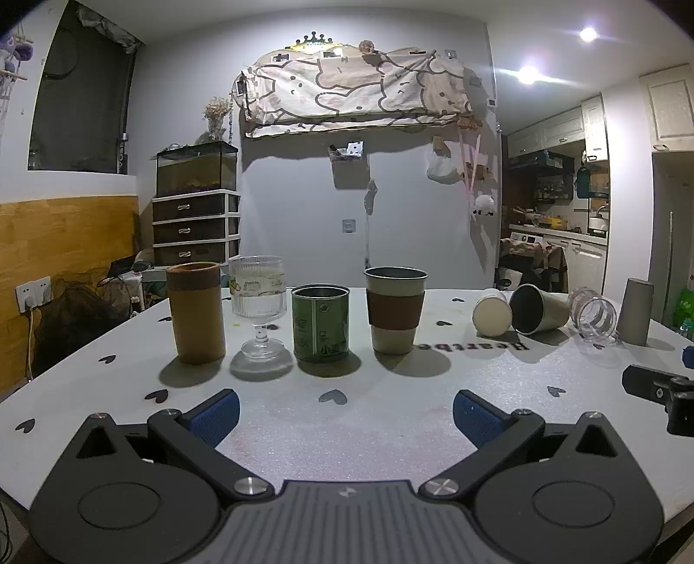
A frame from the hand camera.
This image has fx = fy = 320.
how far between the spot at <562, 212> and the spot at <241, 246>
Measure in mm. approx. 2955 millimeters
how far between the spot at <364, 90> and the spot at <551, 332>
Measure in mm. approx. 1120 millimeters
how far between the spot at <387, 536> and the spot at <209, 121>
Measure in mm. approx. 1395 millimeters
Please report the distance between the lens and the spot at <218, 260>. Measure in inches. approx. 43 inches
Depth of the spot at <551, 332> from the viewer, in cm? approx. 47 centimeters
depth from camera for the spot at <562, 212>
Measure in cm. approx. 255 centimeters
